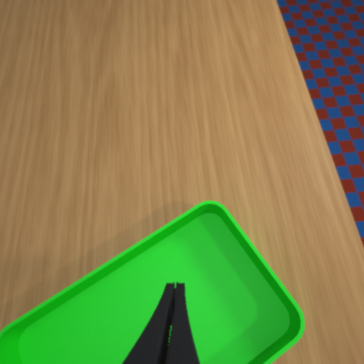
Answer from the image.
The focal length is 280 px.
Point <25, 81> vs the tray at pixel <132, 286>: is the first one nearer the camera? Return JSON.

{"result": false}

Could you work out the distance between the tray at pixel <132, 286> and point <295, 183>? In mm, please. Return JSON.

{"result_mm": 187}

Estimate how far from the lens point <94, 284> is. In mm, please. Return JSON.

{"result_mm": 253}

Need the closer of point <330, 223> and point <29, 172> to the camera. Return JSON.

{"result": "point <330, 223>"}

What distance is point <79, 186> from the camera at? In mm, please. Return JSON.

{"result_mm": 296}

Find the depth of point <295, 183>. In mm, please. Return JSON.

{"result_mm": 282}

